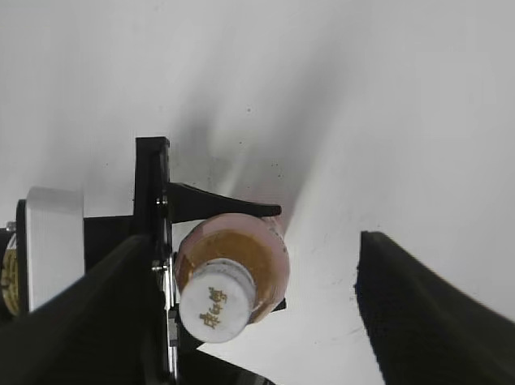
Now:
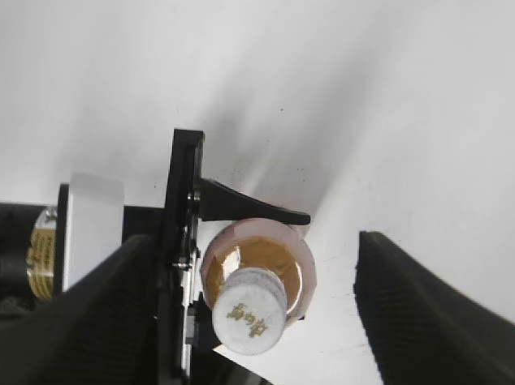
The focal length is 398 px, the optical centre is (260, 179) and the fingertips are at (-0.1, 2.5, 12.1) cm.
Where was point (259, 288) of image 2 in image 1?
[223, 276]
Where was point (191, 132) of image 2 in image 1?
[153, 139]
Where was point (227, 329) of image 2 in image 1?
[192, 319]
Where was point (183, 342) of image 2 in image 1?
[168, 345]
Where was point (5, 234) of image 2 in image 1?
out of view
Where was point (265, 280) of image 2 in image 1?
[229, 269]
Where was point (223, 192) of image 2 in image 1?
[192, 193]
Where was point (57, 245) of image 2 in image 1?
[18, 264]
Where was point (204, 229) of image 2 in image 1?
[178, 232]
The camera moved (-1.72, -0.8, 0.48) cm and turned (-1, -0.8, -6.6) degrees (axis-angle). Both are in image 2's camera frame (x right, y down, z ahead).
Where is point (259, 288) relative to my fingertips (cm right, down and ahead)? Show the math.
Match in image 1: (223, 276)
Lens distortion: small
Without the rotation = (223, 276) rotated by (1, 0.8, 6.6) degrees = (218, 264)
Disparity in x = 218 - 259 = -41 px
Pixels from centre = 218 - 260 = -42 px
Depth = (focal length * move right - pixels from centre * move ahead) / disparity = (398 * (-1.72) - (-42) * 0.48) / (-41) = (-684.56 - (-20.16)) / (-41) = -664.4 / (-41) = 16.2 cm
Right of the camera = (x - centre x) * depth / focal length = (259 - 260) * 16.2 / 398 = 0.0 cm
Down from the camera = (y - centre y) * depth / focal length = (288 - 179) * 16.2 / 398 = 4.4 cm
From the fingertips = (right, down, depth) - fingertips = (0.0, 4.4, 16.2) - (-0.1, 2.5, 12.1) = (0.1, 1.9, 4.1) cm
Would the fingertips close on that exact spot? no
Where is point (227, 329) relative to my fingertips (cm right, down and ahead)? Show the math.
Match in image 1: (192, 319)
Lens distortion: small
Without the rotation = (192, 319) rotated by (1, 0.8, 6.6) degrees = (183, 303)
Disparity in x = 183 - 227 = -44 px
Pixels from centre = 183 - 260 = -77 px
Depth = (focal length * move right - pixels from centre * move ahead) / disparity = (398 * (-1.72) - (-77) * 0.48) / (-44) = (-684.56 - (-36.96)) / (-44) = -647.6 / (-44) = 14.7 cm
Right of the camera = (x - centre x) * depth / focal length = (227 - 260) * 14.7 / 398 = -1.2 cm
Down from the camera = (y - centre y) * depth / focal length = (329 - 179) * 14.7 / 398 = 5.5 cm
From the fingertips = (right, down, depth) - fingertips = (-1.2, 5.5, 14.7) - (-0.1, 2.5, 12.1) = (-1.1, 3.0, 2.6) cm
Would the fingertips close on that exact spot? no
